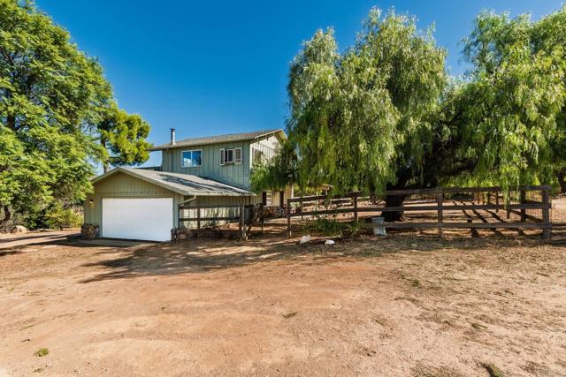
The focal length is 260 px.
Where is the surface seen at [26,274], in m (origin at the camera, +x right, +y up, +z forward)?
(-7.48, -2.51, 7.71)

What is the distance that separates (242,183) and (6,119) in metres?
11.3

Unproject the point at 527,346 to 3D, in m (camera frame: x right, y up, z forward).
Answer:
(2.71, -1.76, 2.93)

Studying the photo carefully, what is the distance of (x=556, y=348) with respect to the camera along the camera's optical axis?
288 cm

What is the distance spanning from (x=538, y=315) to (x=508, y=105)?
709 cm

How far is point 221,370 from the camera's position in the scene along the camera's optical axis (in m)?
2.71

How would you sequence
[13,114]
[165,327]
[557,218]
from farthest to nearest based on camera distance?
[557,218] → [13,114] → [165,327]

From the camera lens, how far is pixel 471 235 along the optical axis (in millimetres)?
9438

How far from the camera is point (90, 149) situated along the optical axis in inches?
461

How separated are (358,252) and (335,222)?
3.00 meters

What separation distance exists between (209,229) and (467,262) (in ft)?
32.8

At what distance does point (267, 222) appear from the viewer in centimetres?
1781

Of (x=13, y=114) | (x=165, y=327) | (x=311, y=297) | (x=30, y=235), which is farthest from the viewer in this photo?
(x=30, y=235)

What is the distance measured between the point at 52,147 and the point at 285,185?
30.8ft

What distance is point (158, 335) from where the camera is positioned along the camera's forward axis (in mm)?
3498

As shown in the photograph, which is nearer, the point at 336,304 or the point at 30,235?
the point at 336,304

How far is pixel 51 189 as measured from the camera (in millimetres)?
10812

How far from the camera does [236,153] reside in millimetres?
18219

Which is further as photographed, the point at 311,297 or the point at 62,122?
the point at 62,122

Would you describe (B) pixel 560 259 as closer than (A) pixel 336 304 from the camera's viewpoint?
No

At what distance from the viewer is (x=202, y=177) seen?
60.0ft

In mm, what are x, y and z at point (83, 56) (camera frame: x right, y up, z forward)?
(-8723, 5764, 11555)

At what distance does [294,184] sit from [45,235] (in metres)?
16.0
